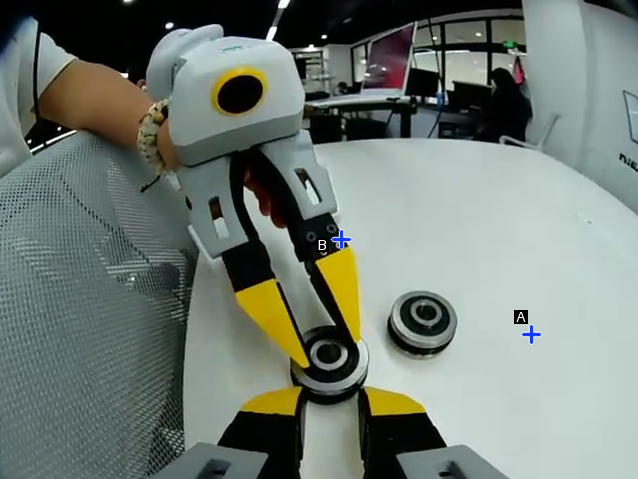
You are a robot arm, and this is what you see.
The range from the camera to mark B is 132mm.
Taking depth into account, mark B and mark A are 155mm apart.
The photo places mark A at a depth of 124mm.
